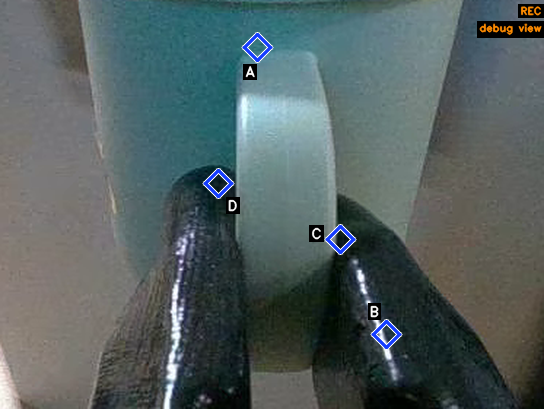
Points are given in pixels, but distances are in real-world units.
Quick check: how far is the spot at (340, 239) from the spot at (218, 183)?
approximately 0.9 inches

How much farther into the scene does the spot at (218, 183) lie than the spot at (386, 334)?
approximately 1.0 inches

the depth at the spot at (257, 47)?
approximately 3.6 inches

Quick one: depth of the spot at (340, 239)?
approximately 3.0 inches

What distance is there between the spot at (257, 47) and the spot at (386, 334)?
approximately 1.9 inches

